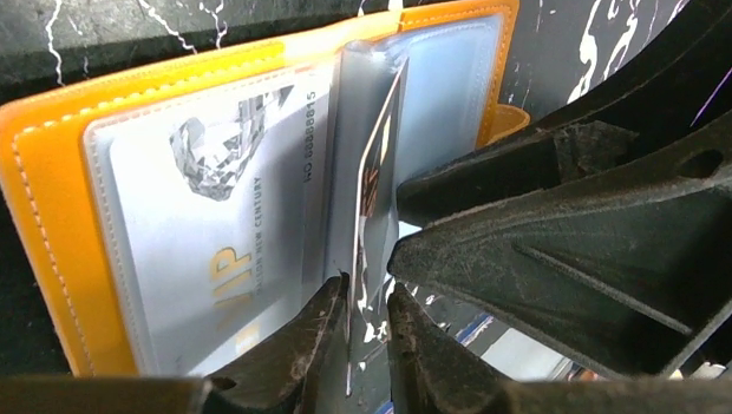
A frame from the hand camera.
Camera distance of the silver VIP card located at x=213, y=221 in centimeters?
The silver VIP card located at x=213, y=221 sits about 12 centimetres away.
Camera distance of the tan-orange card holder located at x=36, y=173 in centimeters?
The tan-orange card holder located at x=36, y=173 sits about 8 centimetres away.
Camera distance of point x=525, y=106 in centimeters?
Point x=525, y=106 sits about 23 centimetres away.
